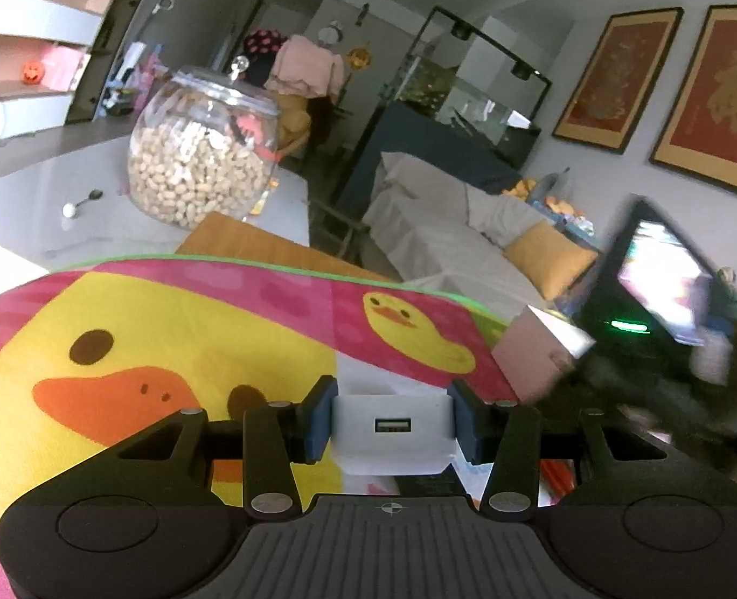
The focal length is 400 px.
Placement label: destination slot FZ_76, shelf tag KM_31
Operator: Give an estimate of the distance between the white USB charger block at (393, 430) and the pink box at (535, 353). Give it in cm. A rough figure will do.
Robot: roughly 28 centimeters
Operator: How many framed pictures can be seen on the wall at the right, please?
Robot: There are two framed pictures on the wall.
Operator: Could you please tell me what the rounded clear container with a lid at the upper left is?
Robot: It is a glass jar filled with pale, nut-like pieces.
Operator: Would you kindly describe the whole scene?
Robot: A gripper is holding a small white item above a brightly coloured cloth, with a tilted view of a living room behind it. A light-coloured sofa with cushions sits along the wall on the right, below framed red artwork. A large clear jar stands on a pale table to the left, and a blurry dark device with a lit screen is on the right.
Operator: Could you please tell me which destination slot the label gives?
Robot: Slot FZ_76
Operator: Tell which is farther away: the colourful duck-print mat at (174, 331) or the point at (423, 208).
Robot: the point at (423, 208)
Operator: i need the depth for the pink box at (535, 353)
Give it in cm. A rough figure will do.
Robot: roughly 36 centimeters
